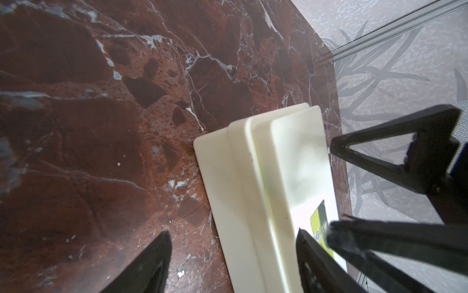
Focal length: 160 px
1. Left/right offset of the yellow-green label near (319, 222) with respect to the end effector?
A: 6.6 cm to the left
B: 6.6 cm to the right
B
